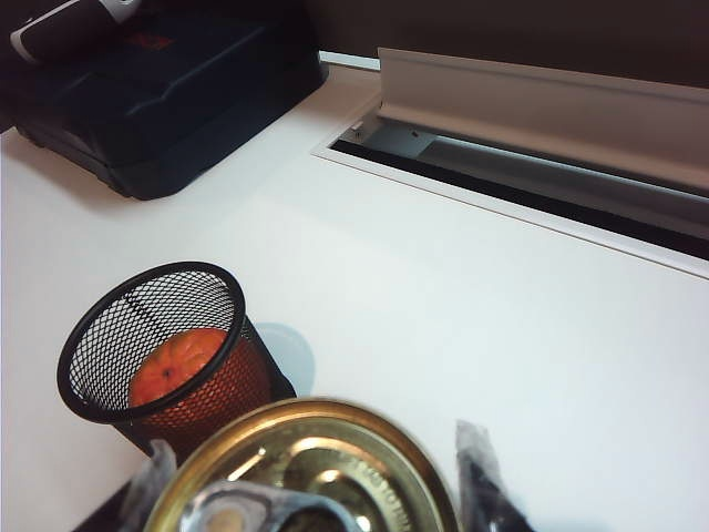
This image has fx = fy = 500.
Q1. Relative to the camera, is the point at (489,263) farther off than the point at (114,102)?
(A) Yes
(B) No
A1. B

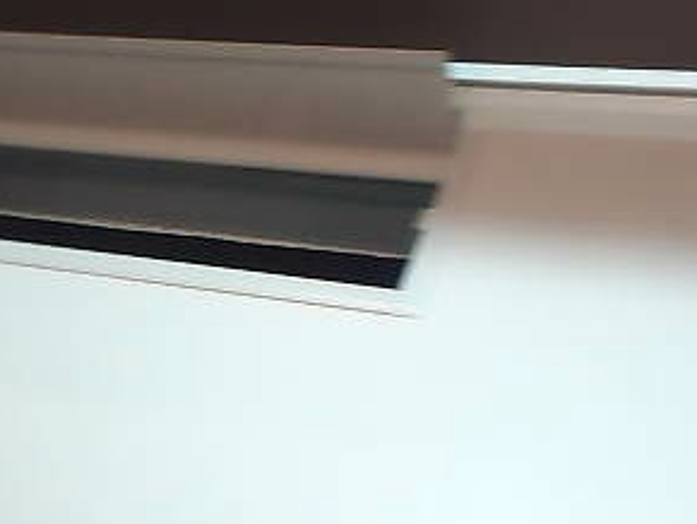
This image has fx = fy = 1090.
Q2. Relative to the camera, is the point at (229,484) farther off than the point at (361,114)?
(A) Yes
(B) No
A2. B

